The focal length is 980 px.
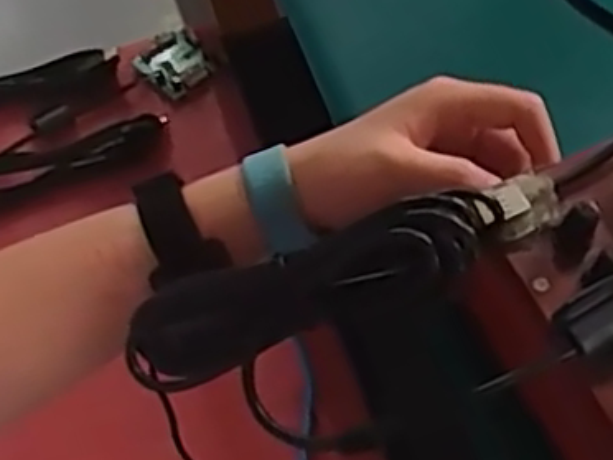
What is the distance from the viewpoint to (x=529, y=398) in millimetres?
343

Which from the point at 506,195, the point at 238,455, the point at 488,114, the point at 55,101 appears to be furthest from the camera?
the point at 55,101

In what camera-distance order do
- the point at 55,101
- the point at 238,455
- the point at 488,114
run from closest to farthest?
the point at 488,114 → the point at 238,455 → the point at 55,101

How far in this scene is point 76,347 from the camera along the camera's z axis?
44.1cm

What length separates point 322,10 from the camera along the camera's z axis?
69.0 cm

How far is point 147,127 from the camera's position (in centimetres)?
76.0

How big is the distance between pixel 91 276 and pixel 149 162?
334 mm

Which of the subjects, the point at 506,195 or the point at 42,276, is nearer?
the point at 506,195

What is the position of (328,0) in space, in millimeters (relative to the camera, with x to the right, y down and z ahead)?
(16, -160, 685)

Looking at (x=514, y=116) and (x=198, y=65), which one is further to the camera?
(x=198, y=65)

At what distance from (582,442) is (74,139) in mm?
509

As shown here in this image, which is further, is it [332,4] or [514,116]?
[332,4]

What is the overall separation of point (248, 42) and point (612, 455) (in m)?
0.537

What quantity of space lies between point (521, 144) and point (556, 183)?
0.050 meters

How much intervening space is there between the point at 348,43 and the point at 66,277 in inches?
13.38

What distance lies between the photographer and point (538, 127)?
42.5 centimetres

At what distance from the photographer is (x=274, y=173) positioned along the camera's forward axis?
1.432 ft

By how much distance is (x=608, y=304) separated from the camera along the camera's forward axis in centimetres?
34.0

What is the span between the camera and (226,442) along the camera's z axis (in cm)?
64.5

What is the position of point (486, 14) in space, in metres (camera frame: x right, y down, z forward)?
(0.129, -0.154, 0.691)

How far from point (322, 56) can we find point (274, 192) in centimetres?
30.4

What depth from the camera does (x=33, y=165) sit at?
2.443 ft

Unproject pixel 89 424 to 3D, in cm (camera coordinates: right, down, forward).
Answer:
(-13.8, 12.4, 64.2)
